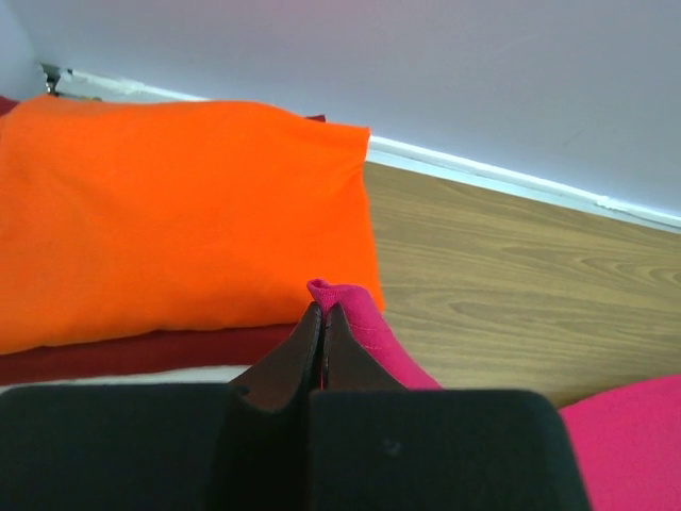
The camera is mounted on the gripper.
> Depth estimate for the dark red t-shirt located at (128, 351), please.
242 millimetres
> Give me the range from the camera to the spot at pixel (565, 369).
386 millimetres
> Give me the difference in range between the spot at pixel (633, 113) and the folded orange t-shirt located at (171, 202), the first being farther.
128 millimetres
